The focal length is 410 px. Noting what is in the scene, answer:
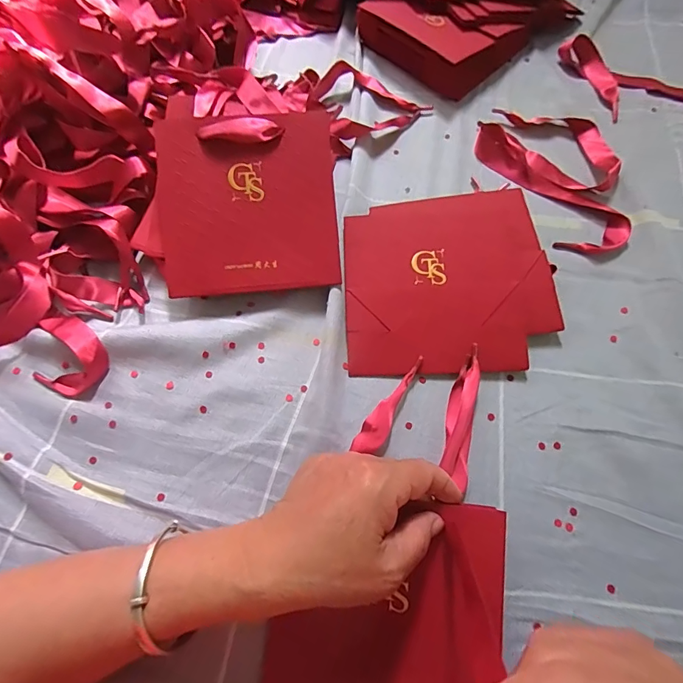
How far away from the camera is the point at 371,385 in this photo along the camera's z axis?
31.7 cm

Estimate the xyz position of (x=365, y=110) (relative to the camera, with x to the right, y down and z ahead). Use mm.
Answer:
(25, -242, 429)

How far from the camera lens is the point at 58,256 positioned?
334mm

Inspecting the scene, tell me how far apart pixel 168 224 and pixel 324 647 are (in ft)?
1.04

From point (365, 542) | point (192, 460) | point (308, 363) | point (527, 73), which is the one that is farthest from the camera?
point (527, 73)

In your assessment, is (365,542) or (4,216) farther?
(4,216)

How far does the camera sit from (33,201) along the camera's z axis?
340 mm

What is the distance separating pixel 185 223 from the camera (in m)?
0.32

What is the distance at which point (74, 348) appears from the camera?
30.5 cm

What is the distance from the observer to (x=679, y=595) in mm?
266

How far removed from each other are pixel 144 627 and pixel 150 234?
0.896ft

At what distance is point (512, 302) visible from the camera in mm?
322

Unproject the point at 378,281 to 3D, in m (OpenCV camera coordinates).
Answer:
(0.030, -0.049, 0.332)

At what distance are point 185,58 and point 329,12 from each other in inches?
8.23

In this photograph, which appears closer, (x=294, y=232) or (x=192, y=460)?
(x=192, y=460)

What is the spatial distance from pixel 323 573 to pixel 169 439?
0.16 metres

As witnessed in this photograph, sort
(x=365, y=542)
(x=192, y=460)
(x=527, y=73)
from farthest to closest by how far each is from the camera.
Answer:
1. (x=527, y=73)
2. (x=192, y=460)
3. (x=365, y=542)

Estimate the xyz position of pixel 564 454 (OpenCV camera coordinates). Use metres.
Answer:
(0.163, 0.082, 0.299)

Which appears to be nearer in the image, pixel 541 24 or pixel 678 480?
pixel 678 480

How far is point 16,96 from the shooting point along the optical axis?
1.110 feet

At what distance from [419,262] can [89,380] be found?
0.27 metres

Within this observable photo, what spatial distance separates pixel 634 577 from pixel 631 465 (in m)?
0.07

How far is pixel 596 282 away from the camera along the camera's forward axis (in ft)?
1.16
